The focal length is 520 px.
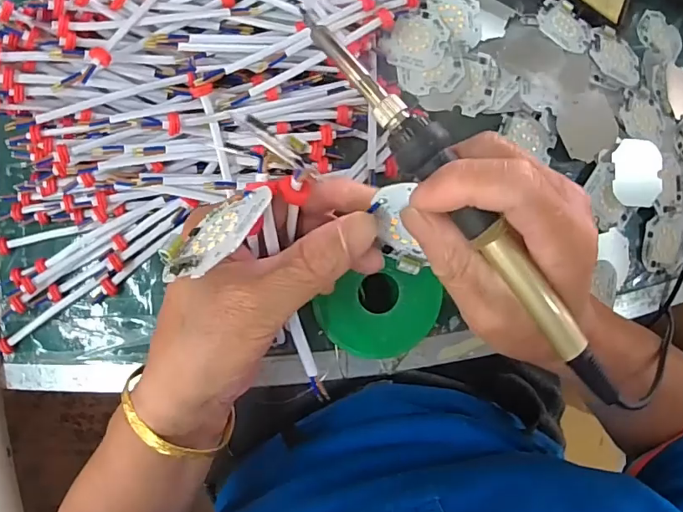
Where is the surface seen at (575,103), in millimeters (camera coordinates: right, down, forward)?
(174, -102, 335)

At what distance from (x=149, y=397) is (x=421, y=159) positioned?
152 mm

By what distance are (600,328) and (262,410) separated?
328 mm

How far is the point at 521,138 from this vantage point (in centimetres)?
35.3

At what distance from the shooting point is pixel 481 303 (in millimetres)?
207

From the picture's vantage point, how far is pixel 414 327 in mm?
273

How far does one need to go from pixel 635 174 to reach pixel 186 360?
1.064ft

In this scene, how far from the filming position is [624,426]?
0.305 metres

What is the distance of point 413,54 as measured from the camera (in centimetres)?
33.6

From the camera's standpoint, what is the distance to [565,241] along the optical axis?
17.9 cm

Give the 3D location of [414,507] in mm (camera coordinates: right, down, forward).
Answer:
(45, 141, 262)

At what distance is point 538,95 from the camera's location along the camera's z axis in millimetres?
340

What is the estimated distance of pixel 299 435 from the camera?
40.7cm

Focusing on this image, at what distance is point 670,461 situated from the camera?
261 millimetres

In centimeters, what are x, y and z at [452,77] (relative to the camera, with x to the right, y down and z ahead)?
(8.0, -12.0, 33.7)
